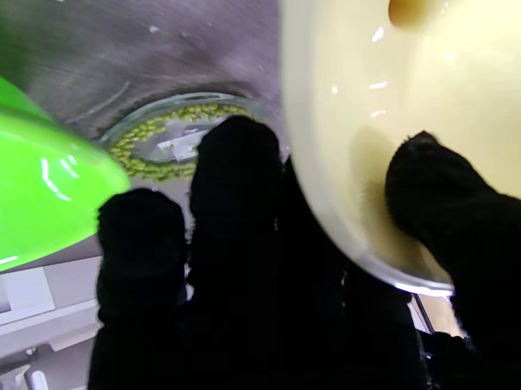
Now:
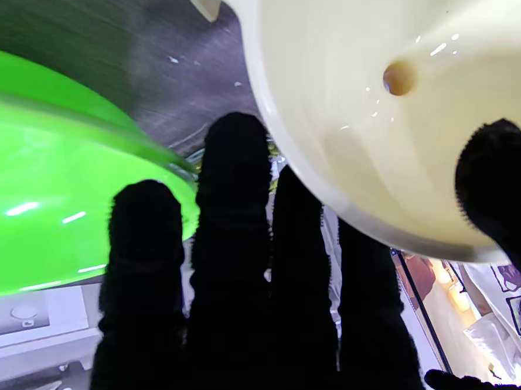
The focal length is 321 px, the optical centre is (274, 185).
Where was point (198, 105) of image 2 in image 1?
[112, 59]
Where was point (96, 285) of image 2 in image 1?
[59, 265]
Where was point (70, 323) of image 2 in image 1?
[34, 306]
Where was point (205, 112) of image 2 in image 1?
[123, 67]
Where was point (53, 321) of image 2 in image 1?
[14, 306]
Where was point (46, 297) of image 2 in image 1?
[3, 281]
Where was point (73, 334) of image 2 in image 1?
[39, 317]
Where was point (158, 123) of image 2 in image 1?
[65, 83]
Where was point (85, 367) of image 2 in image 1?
[55, 349]
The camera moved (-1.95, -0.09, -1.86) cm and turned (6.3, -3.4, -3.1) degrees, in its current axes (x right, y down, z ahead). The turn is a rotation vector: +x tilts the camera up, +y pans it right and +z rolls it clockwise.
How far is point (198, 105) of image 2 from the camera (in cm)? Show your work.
Match in image 1: (112, 59)
Lens distortion: small
Corrected for the turn = (112, 59) rotated by (-6.3, 3.4, 3.1) degrees = (146, 93)
Disparity in x = 146 − 198 = -52 px
Pixels from centre = 146 − 274 = -128 px
Depth = (focal length × move right − pixels from centre × move ahead) ÷ disparity = (321 × (-1.95) − (-128) × (-1.86)) ÷ (-52) = (-625.95 − 238.08) ÷ (-52) = -864.03 ÷ (-52) = 16.6 cm
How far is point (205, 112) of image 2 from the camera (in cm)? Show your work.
Match in image 1: (123, 67)
Lens distortion: small
Corrected for the turn = (123, 67) rotated by (-6.3, 3.4, 3.1) degrees = (156, 101)
Disparity in x = 156 − 205 = -49 px
Pixels from centre = 156 − 274 = -118 px
Depth = (focal length × move right − pixels from centre × move ahead) ÷ disparity = (321 × (-1.95) − (-118) × (-1.86)) ÷ (-49) = (-625.95 − 219.48) ÷ (-49) = -845.43 ÷ (-49) = 17.3 cm
